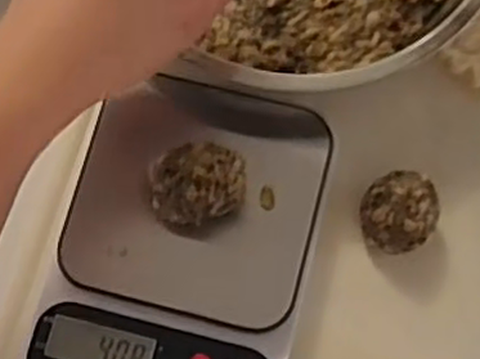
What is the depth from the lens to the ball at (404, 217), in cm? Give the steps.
Opposite edges: (399, 169), (399, 255)
True size across the view ≈ 4.5 cm
Apparent size = 255 − 169 = 86 px
Focal length ≈ 820 px
Distance = focal length × true size / apparent size = 820 × 4.5 / 86 = 42.9 cm
